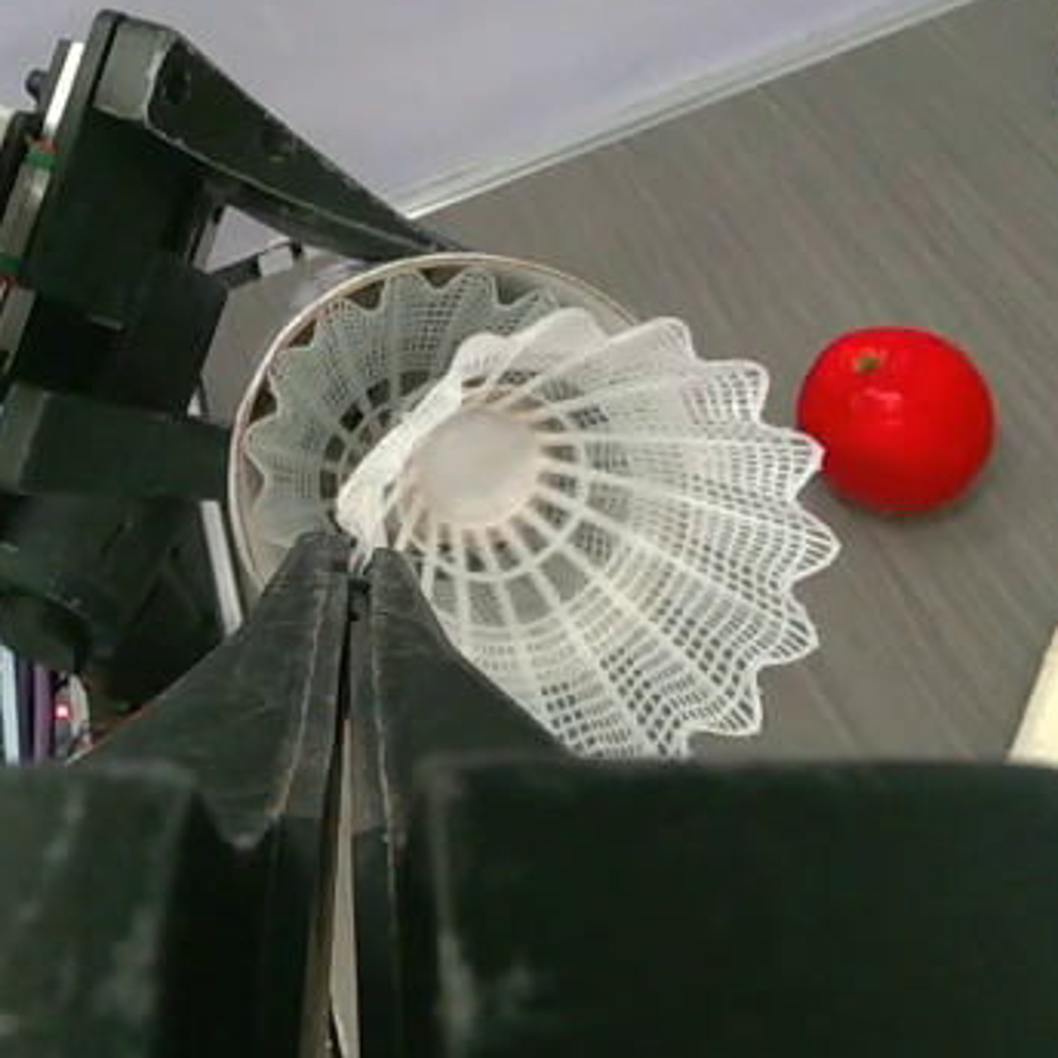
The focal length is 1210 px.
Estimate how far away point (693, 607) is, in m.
0.169
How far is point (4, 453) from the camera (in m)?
0.242
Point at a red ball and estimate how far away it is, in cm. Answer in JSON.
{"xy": [899, 410], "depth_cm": 47.5}
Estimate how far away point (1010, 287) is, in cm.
57.0
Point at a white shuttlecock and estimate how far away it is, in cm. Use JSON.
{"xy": [585, 493], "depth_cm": 17.7}
